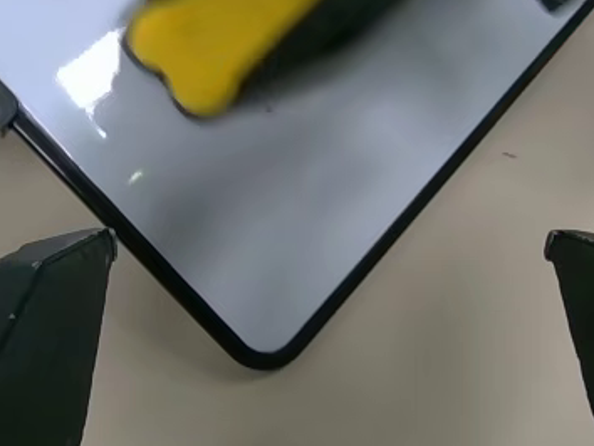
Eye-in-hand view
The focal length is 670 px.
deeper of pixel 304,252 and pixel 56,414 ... Pixel 304,252
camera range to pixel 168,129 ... 0.165 m
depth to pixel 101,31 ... 0.163 m
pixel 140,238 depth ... 0.160 m
